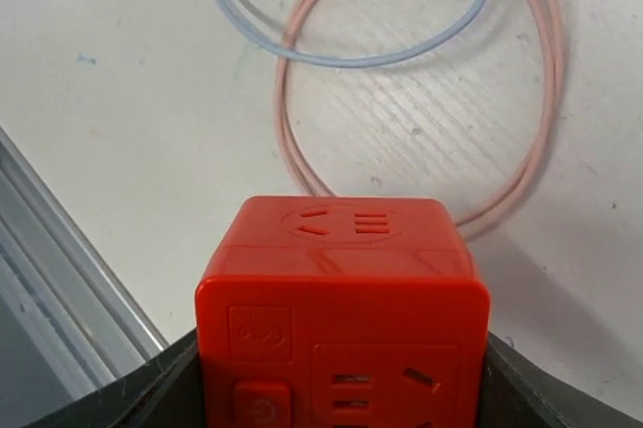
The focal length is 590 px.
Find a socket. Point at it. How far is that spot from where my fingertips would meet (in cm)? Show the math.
Where the fingertips would meet: at (342, 338), depth ≈ 14.9 cm
Socket: at (341, 354), depth ≈ 11.8 cm
Forward = object depth - fingertip depth = 11.8 - 14.9 = -3.1 cm
Right of the fingertips ≈ 0.0 cm
Down from the fingertips ≈ 0.0 cm
Straight-line distance = sqrt(forward^2 + right^2 + down^2) = sqrt((-3.1)^2 + 0.0^2 + 0.0^2) = 3.1 cm
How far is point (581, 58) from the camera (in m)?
0.179
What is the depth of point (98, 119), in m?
0.304
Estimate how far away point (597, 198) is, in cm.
18.5
